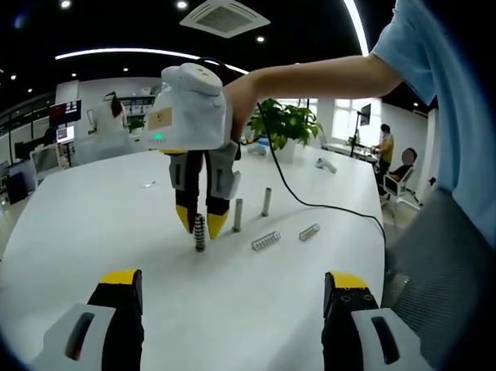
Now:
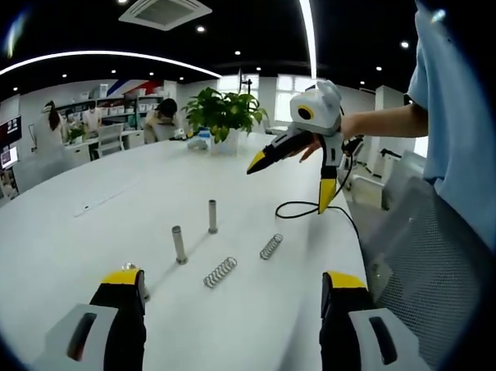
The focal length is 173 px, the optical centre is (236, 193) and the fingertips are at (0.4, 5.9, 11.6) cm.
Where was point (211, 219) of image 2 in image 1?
[265, 204]
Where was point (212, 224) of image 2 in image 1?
[265, 209]
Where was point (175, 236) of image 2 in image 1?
[238, 205]
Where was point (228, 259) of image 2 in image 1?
[274, 232]
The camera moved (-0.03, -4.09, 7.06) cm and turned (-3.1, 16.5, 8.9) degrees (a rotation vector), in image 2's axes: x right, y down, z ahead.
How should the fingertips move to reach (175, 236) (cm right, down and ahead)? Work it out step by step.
Match in image 1: (238, 205)
Lens distortion: small
Without the rotation = (238, 205) rotated by (3.1, -16.5, -8.9) degrees = (188, 199)
Shift in y = 199 - 236 = -37 px
Pixels from centre = 199 - 193 = 6 px
Depth = (focal length · move down - pixels from centre · move ahead) / shift = (173 · (-4.09) - 6 · 7.06) / (-37) = (-707.57 - 42.36) / (-37) = -749.93 / (-37) = 20.3 cm
Right of the camera ≈ -7.6 cm
Down from the camera ≈ 5.3 cm
Offset = (right, down, depth) - fingertips = (-7.6, 5.3, 20.3) - (0.4, 5.9, 11.6) = (-8.0, -0.6, 8.7) cm
Is that point where the fingertips would close? no
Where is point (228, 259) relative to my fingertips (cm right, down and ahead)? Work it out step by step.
Match in image 1: (274, 232)
Lens distortion: small
Without the rotation = (274, 232) rotated by (3.1, -16.5, -8.9) degrees = (228, 219)
Shift in y = 219 - 259 = -40 px
Pixels from centre = 219 - 193 = 26 px
Depth = (focal length · move down - pixels from centre · move ahead) / shift = (173 · (-4.09) - 26 · 7.06) / (-40) = (-707.57 - 183.56) / (-40) = -891.13 / (-40) = 22.3 cm
Right of the camera ≈ -1.2 cm
Down from the camera ≈ 8.9 cm
Offset = (right, down, depth) - fingertips = (-1.2, 8.9, 22.3) - (0.4, 5.9, 11.6) = (-1.6, 3.0, 10.7) cm
Is that point where the fingertips would close? no
